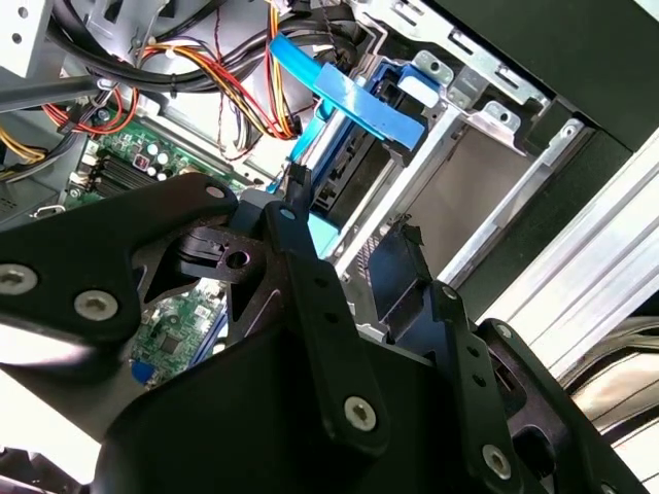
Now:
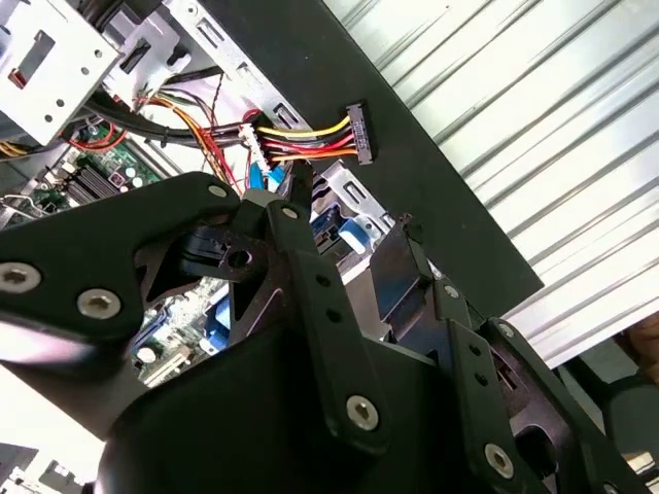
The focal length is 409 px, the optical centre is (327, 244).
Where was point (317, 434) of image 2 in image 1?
on the gripper
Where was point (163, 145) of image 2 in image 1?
[173, 96]
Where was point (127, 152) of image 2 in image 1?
[144, 130]
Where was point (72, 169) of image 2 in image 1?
[93, 161]
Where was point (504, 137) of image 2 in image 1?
out of view
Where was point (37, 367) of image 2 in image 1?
on the gripper
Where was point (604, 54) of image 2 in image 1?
out of view
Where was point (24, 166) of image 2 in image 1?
[51, 179]
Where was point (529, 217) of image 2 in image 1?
hidden
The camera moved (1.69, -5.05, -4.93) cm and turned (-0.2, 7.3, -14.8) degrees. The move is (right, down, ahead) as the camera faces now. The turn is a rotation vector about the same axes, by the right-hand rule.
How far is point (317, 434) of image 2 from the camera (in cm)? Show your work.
Match in image 1: it moves with the camera, so can't triangulate
Depth by eye ≈ 6.1 cm
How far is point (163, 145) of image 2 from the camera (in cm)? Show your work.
Match in image 1: (173, 96)
Lens distortion: small
Without the rotation = (173, 96) rotated by (0.2, -7.3, 14.8) degrees = (157, 43)
Parallax in y = 43 - 145 = -102 px
Pixels from centre = 43 - 244 = -201 px
Depth = (focal length × move down - pixels from centre × move ahead) / parallax = (409 × (-5.05) - (-201) × (-4.93)) / (-102) = (-2065.45 - 990.93) / (-102) = -3056.38 / (-102) = 30.0 cm
